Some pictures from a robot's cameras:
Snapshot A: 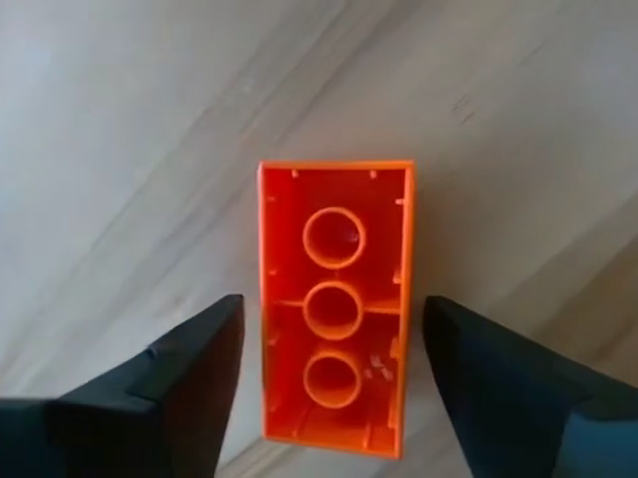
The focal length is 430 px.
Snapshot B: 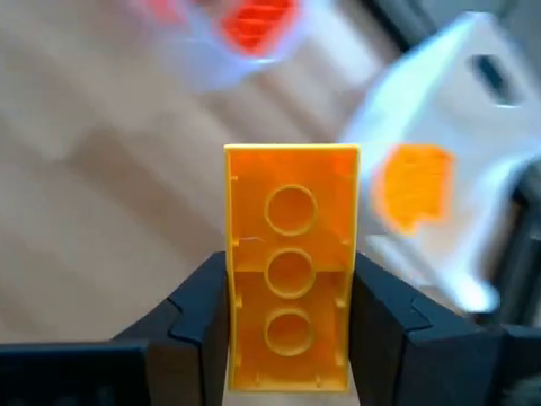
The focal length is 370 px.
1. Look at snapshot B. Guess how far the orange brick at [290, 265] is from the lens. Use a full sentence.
The range from the camera to the orange brick at [290, 265] is 8.8 cm.
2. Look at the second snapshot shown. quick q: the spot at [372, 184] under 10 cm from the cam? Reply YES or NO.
NO.
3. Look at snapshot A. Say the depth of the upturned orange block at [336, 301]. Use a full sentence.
The z-distance from the camera to the upturned orange block at [336, 301] is 9.5 cm.
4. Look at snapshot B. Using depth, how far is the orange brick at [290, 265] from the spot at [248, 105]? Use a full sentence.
Going straight from the orange brick at [290, 265] to the spot at [248, 105] covers 20.6 cm.
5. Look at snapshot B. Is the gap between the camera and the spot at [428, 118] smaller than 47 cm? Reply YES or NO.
YES.
